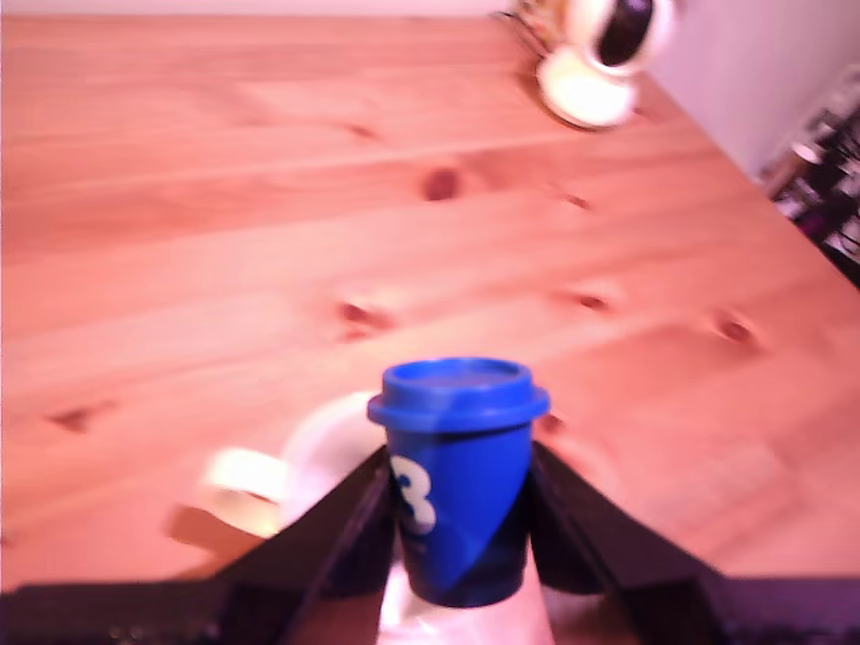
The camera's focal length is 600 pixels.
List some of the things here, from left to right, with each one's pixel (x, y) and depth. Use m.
white mug: [278, 466], 0.219 m
white security camera: [587, 79], 0.514 m

